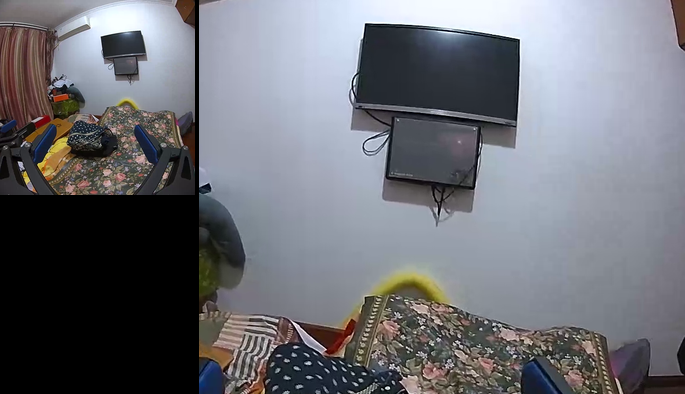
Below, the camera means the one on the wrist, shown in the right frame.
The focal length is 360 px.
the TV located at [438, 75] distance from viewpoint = 1.58 meters
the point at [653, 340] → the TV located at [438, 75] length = 1.87 meters
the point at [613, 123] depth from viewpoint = 1.69 meters
